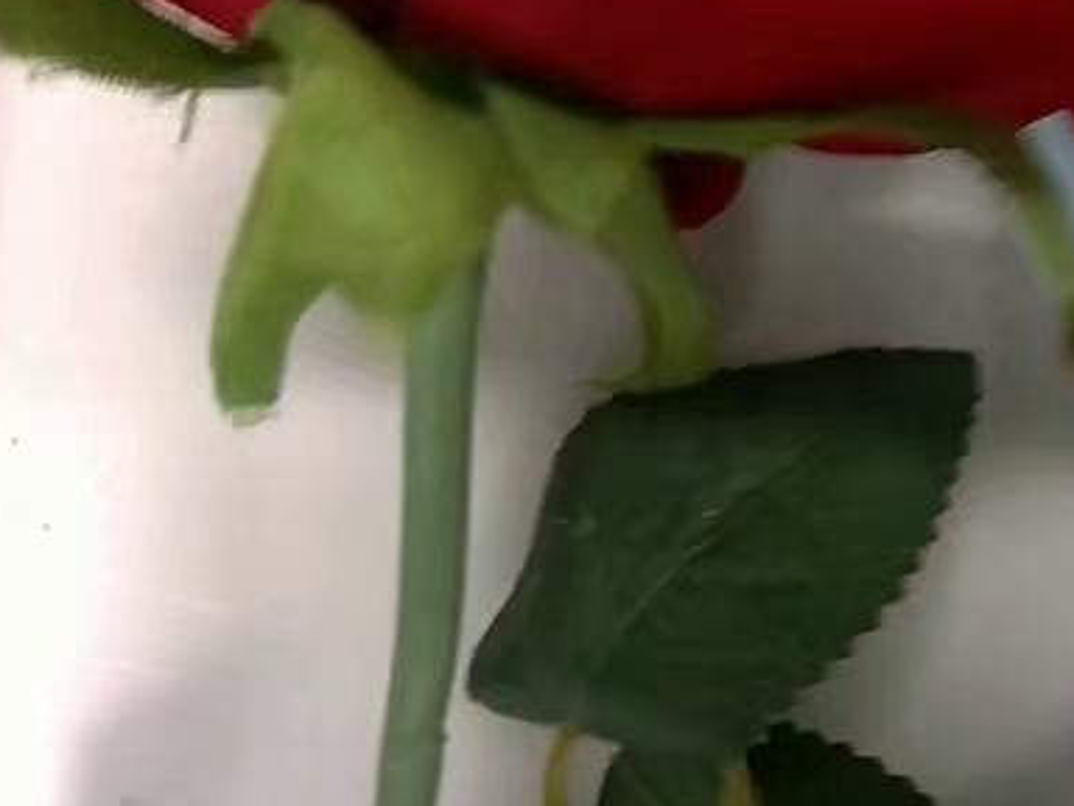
The width across the big leaf at (697, 566) works out to 3.2 centimetres.
Measured from the camera, the big leaf at (697, 566) is 9.5 centimetres away.
